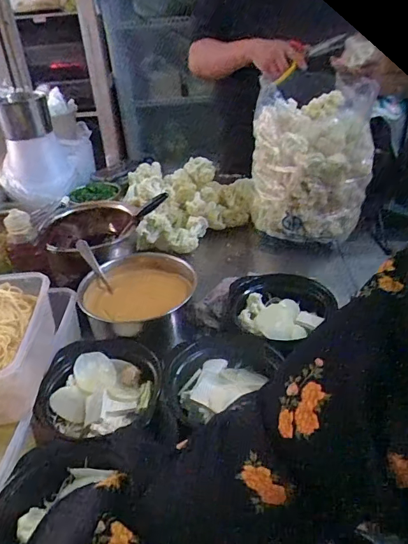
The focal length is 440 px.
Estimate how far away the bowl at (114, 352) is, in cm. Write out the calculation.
Edge pixels: (38, 391), (158, 391)
Physical span ≈ 17.4 cm
Span in pixels = 158 - 38 = 120 px
Depth = focal length × physical span / span in pixels = 440 × 17.4 / 120 = 63.8 cm
